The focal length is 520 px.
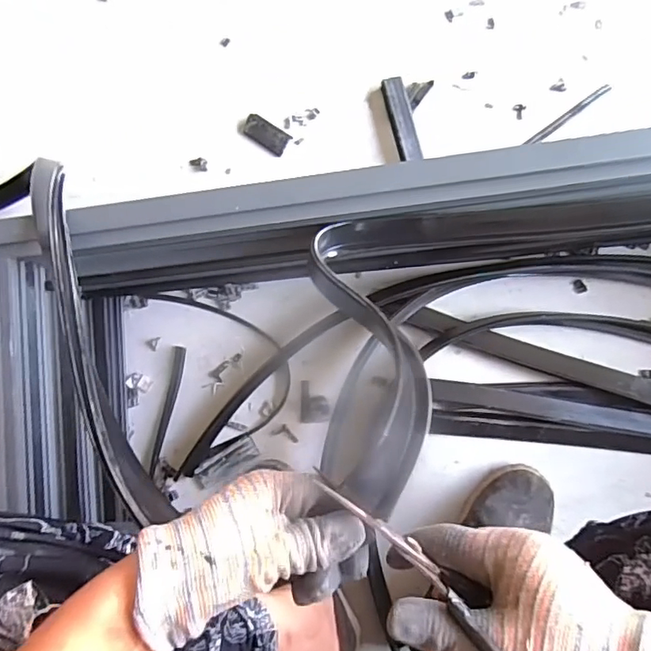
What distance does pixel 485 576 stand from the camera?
10.89 inches

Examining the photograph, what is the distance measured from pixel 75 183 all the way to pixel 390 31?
1.661 ft

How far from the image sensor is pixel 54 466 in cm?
54.1

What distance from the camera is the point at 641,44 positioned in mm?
673

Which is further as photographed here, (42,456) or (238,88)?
(238,88)

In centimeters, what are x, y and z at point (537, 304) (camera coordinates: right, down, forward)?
(26.7, -2.6, 65.8)

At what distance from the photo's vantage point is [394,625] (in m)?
0.265

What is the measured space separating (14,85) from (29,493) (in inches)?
34.28

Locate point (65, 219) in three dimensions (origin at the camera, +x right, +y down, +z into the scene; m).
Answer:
(-0.239, -0.097, 0.479)

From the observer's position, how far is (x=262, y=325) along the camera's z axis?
689mm

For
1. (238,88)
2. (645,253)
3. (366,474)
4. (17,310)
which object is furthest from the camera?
(238,88)

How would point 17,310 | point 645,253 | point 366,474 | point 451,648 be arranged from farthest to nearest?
point 645,253, point 17,310, point 366,474, point 451,648

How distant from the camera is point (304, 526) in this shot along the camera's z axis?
280mm

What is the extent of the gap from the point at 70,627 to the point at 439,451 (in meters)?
0.492

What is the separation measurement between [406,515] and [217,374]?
0.302m

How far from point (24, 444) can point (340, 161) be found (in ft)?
1.656

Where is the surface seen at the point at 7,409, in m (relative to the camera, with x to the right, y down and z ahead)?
(-0.300, 0.080, 0.493)

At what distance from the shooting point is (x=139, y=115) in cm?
78.9

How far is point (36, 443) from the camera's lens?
20.52 inches

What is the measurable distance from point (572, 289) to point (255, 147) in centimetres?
45.8

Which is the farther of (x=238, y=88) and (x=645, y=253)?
(x=238, y=88)

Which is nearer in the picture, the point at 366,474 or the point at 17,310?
the point at 366,474

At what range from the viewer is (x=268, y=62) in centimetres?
73.0
